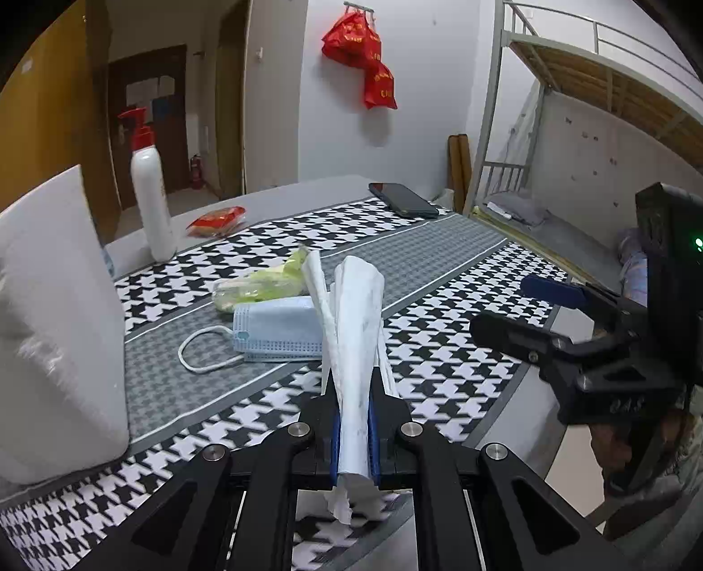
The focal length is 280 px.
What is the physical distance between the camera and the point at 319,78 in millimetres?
1089

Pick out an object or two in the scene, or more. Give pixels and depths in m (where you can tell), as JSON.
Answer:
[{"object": "yellow-green packet", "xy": [262, 284], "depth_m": 0.221}, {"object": "light blue face mask", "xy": [280, 329], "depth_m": 0.188}, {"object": "bunk bed", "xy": [625, 95]}, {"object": "white foam block", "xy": [50, 315]}, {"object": "houndstooth cloth", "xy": [441, 351], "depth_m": 0.214}, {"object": "white paper tissue", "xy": [357, 333], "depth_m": 0.121}]

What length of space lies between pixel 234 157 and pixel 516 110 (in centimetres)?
258.9

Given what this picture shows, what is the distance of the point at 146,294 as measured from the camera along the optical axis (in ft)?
0.799

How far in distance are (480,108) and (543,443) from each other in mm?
2541

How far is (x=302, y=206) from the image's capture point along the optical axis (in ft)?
1.459

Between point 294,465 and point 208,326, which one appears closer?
point 294,465

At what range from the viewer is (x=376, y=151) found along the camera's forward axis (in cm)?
157.0

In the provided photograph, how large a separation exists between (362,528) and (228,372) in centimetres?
14.0

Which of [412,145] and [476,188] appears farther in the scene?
[412,145]

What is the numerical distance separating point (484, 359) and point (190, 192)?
3.726 meters

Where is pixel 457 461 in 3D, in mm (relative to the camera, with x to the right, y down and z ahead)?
(32, 51, 65)

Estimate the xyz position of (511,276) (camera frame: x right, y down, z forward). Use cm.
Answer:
(21.1, -1.5, 32.3)

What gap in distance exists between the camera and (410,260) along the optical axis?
32.8 centimetres

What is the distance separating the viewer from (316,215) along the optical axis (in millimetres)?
418

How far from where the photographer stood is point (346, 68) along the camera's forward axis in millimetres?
1126

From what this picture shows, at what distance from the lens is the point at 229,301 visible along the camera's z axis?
0.716ft

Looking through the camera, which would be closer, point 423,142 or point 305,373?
point 305,373
